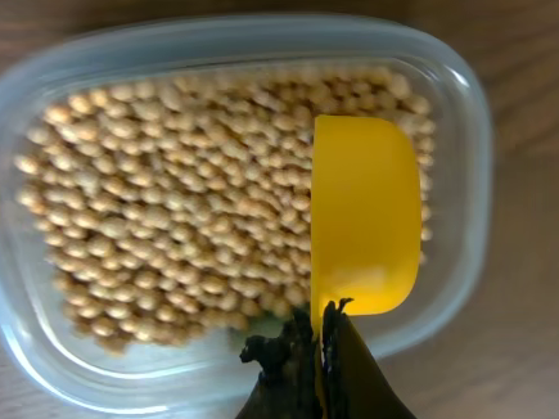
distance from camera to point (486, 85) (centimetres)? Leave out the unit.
20.9
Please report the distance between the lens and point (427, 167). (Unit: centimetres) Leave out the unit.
15.5
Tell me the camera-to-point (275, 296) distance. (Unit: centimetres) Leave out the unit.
16.3
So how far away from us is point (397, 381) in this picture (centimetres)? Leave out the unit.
26.1
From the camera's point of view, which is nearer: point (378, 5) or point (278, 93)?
point (278, 93)
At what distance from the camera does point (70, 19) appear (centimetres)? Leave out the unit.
16.5
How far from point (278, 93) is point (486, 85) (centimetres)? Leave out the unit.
12.9
